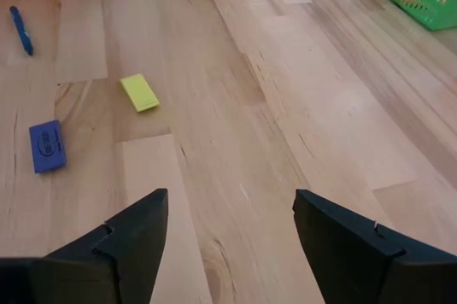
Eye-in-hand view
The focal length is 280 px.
Prompt: For the green eraser located at [135, 84], is its width over 2 inches? Write 1 for yes and 0 for no.
Response: 0

Prompt: How do the blue eraser located at [45, 137] and the green eraser located at [135, 84] compare, which is closer to the camera?
Response: The blue eraser.

Prompt: Give me the width of the blue eraser located at [45, 137], please.
Response: About 0.8 inches.

